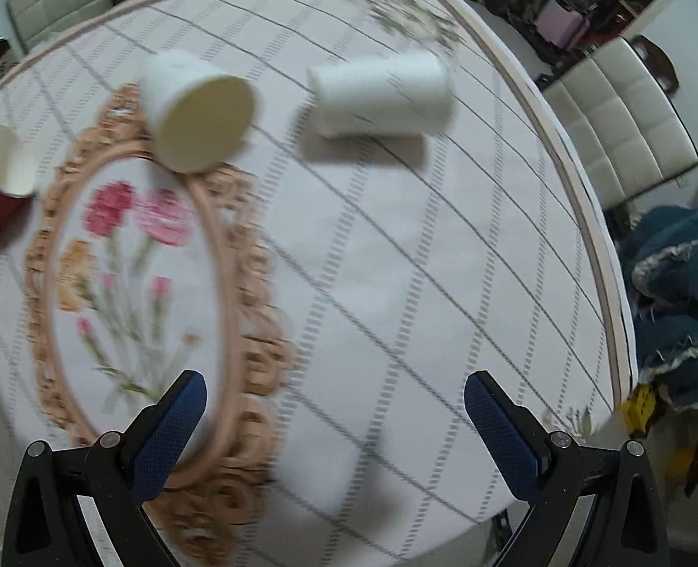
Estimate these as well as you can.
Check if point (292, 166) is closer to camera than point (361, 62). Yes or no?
No
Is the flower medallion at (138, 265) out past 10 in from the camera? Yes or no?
No
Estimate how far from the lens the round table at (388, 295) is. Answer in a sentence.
The camera is separated from the round table at (388, 295) by 7.8 in.
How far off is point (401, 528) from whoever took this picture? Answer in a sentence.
Point (401, 528) lies at roughly 6.7 in from the camera.
